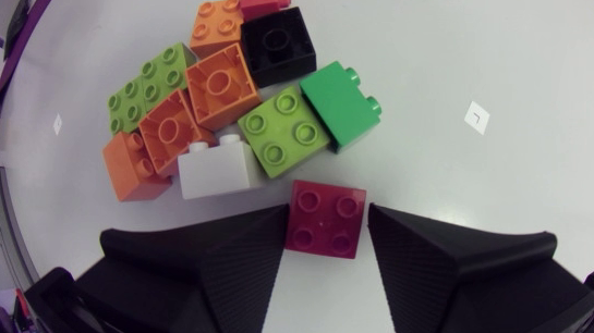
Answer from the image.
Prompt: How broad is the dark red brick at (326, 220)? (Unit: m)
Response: About 0.04m.

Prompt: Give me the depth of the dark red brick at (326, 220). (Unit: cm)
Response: About 12cm.

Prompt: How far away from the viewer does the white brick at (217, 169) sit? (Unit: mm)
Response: About 91mm.

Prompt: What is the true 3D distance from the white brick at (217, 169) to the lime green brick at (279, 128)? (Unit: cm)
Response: About 3cm.

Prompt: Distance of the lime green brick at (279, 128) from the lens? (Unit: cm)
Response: About 11cm.

